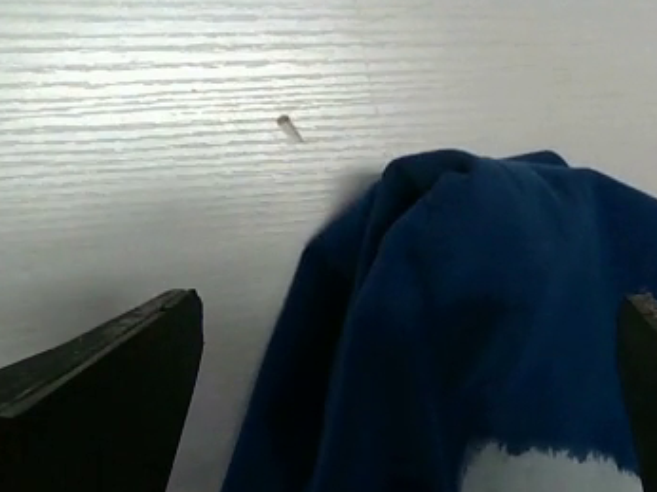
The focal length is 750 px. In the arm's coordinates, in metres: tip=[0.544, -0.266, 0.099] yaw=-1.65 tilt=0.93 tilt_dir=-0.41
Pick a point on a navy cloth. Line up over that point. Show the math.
Navy cloth: at (485, 316)
Where the gripper would land: (356, 293)
Gap right in the picture ≈ 0.033 m
Gap up in the picture ≈ -0.006 m
Picture right, in the arm's axes = (cos(yaw), sin(yaw)) = (cos(-1.65), sin(-1.65)) = (-0.079, -0.997)
Picture up, in the arm's axes = (-sin(yaw), cos(yaw)) = (0.997, -0.079)
Move = gap right × picture right + gap up × picture up = 0.033 × (-0.079, -0.997) + (-0.006) × (0.997, -0.079) = (-0.009, -0.032) m
Goal = tip + move = (0.544, -0.266) + (-0.009, -0.032) = (0.535, -0.298) m
Distance to move = √((-0.009)² + (-0.032)²) = 0.033 m
Lined up before the move (within 0.02 m)? 0.033 ≥ 0.02, so no
